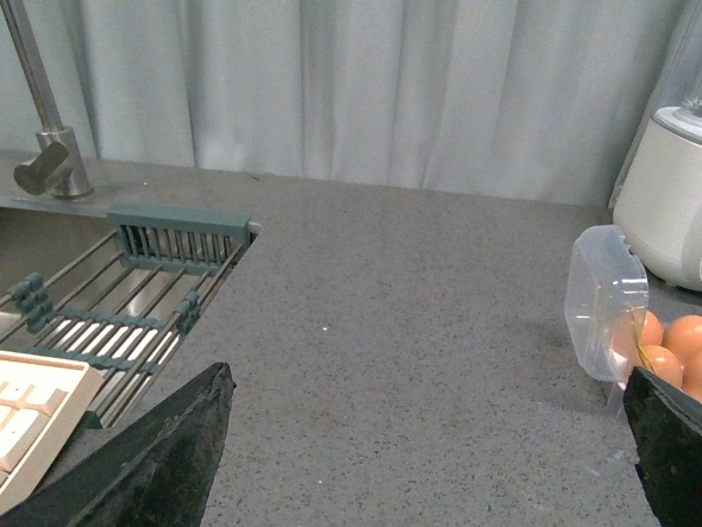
Operator: In this image, is the egg-filled box at (x=616, y=336) less than 18 centimetres from the tips of the fingers? Return a boolean.
Robot: false
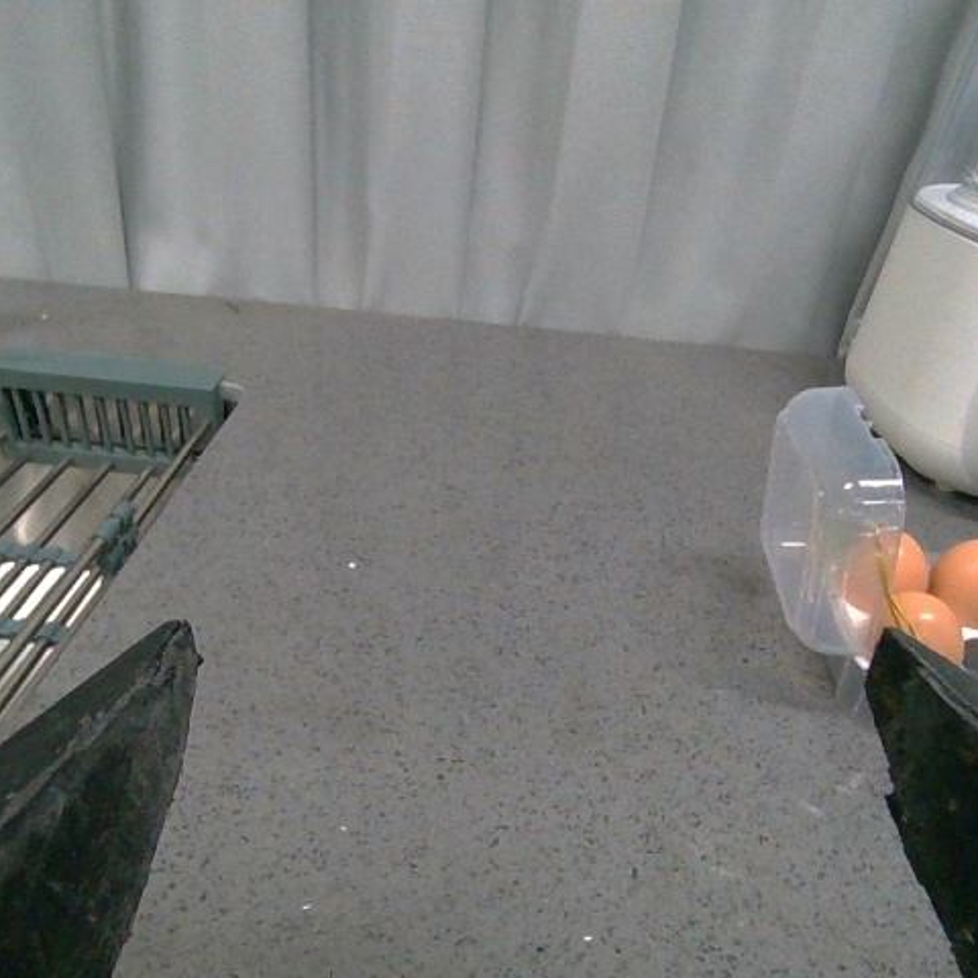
Operator: In this image, is the egg-filled box at (x=838, y=549) less than 10 centimetres from the tips of the fingers? Return a boolean.
Robot: false
